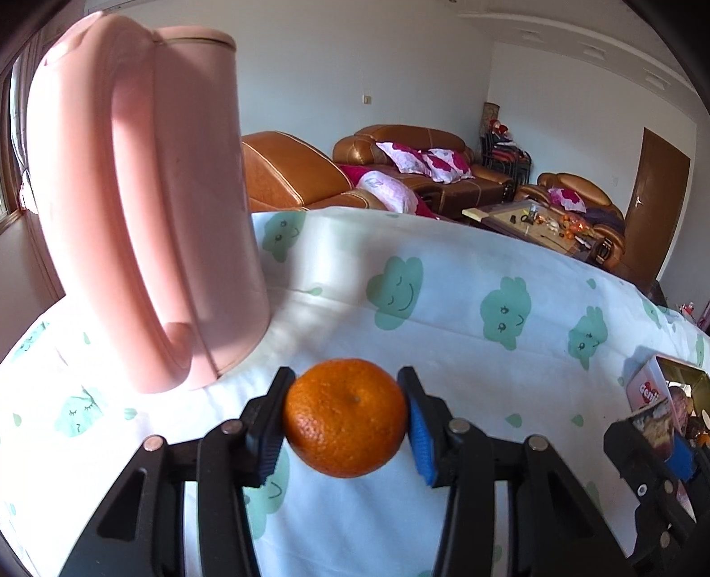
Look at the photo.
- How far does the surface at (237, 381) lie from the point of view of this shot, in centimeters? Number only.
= 16.3
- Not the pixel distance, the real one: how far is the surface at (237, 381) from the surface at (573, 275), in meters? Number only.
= 0.297
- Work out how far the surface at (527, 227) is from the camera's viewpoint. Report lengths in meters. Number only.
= 1.432
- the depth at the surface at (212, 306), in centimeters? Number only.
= 14.7
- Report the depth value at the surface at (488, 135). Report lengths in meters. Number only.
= 3.232
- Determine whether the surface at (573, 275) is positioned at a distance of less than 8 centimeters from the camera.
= No
